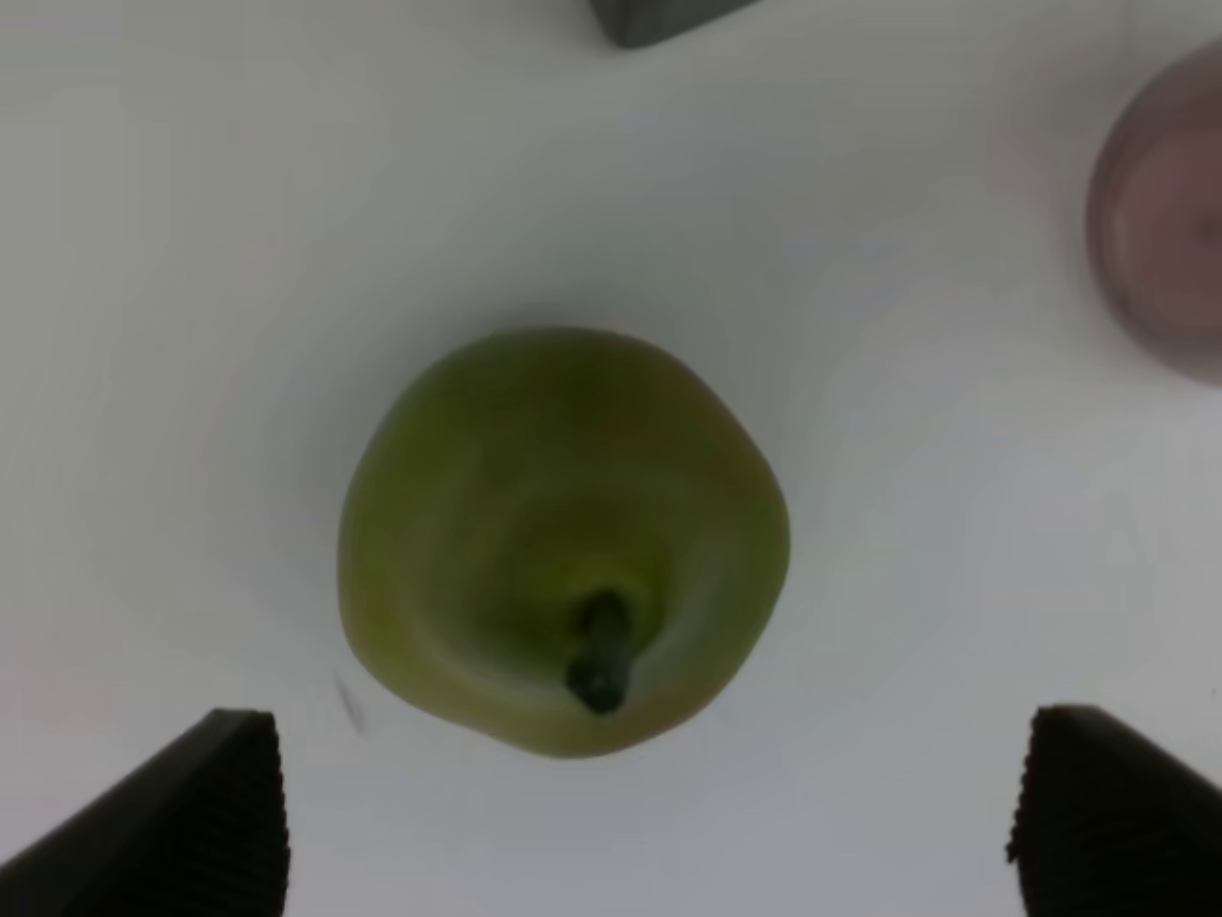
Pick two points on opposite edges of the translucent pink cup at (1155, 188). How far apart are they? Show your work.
Real size ≈ 5.2 cm
Opposite edges: (1155, 81), (1155, 354)
Apparent size = 354 - 81 = 273 px
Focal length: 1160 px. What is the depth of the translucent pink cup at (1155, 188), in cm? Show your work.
Distance = focal length × real size / apparent size = 1160 × 5.2 / 273 = 22.1 cm
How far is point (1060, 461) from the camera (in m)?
0.231
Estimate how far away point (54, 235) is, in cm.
21.7
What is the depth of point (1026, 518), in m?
0.232
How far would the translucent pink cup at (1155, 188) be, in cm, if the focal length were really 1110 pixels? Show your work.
Distance = focal length × real size / apparent size = 1110 × 5.2 / 273 = 21.1 cm
